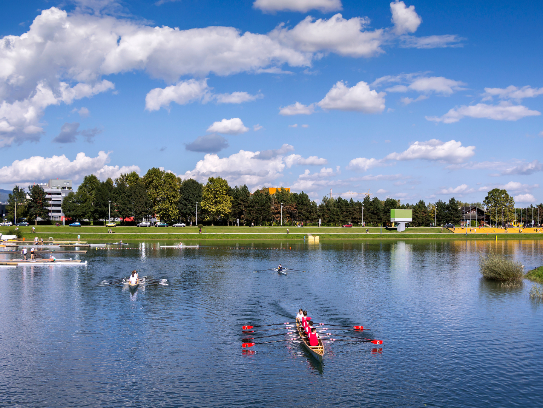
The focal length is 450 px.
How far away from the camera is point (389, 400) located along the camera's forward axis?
2218cm

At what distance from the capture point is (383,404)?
21796 millimetres

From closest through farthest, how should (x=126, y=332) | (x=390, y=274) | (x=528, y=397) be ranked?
(x=528, y=397) → (x=126, y=332) → (x=390, y=274)

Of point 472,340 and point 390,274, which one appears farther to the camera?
point 390,274

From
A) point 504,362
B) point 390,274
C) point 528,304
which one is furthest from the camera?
point 390,274

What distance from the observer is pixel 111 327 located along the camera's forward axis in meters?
35.0

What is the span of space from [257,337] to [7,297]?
1126 inches

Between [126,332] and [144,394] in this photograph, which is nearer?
[144,394]

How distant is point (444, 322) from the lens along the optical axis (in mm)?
36782

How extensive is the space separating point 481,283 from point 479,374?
112 feet

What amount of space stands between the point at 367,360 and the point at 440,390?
5.33 m

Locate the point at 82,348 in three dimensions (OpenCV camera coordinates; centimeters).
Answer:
(-1233, 943, 2992)

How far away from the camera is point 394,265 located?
7423 centimetres

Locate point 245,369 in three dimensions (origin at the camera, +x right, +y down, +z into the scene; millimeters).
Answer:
(-1516, 9621, 26439)

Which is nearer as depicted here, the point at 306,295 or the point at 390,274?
the point at 306,295

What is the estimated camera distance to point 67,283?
179 feet

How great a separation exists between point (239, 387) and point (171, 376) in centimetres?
417

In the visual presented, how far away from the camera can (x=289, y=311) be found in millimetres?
41374

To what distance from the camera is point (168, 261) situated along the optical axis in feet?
251

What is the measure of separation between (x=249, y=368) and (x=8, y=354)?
50.3 ft

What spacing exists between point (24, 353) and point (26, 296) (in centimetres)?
2011

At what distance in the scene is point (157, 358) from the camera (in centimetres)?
2810

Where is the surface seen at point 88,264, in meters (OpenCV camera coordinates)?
(-29.05, 9.56, 72.62)
